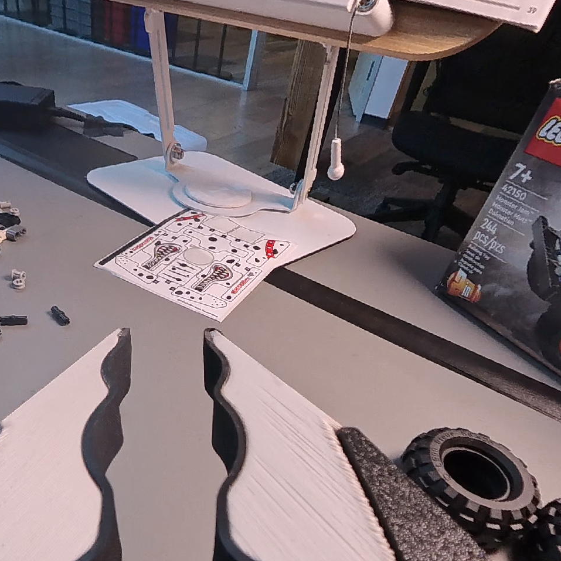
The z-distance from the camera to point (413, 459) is 21.9 centimeters.
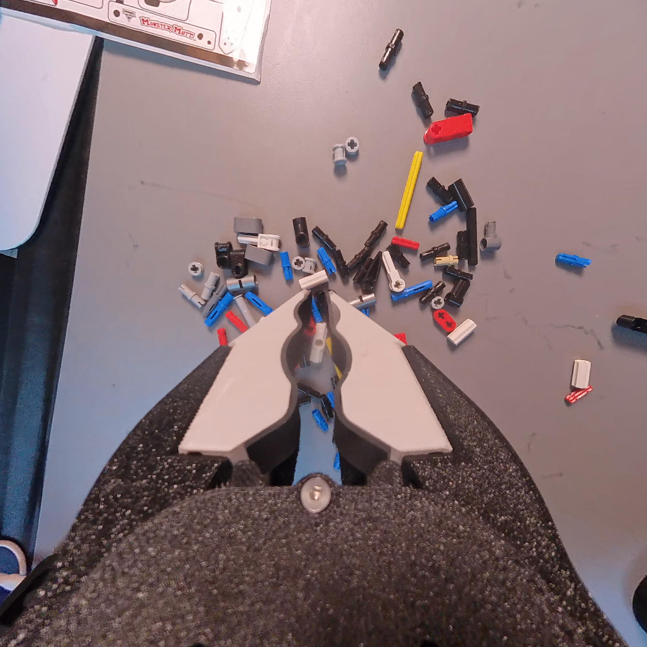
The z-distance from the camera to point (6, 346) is 16.9 centimeters.
